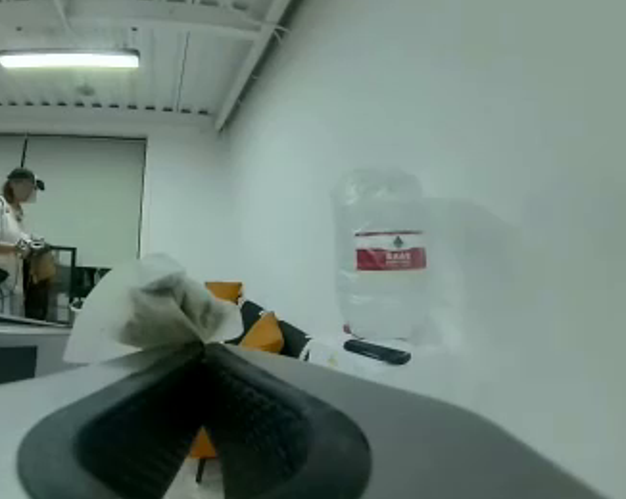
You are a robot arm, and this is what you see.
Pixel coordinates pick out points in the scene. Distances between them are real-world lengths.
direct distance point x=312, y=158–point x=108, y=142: 2.98 m
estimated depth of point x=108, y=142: 2.91 m
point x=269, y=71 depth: 2.15 m
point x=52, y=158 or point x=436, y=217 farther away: point x=52, y=158
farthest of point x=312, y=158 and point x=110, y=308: point x=312, y=158
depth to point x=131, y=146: 3.05 m
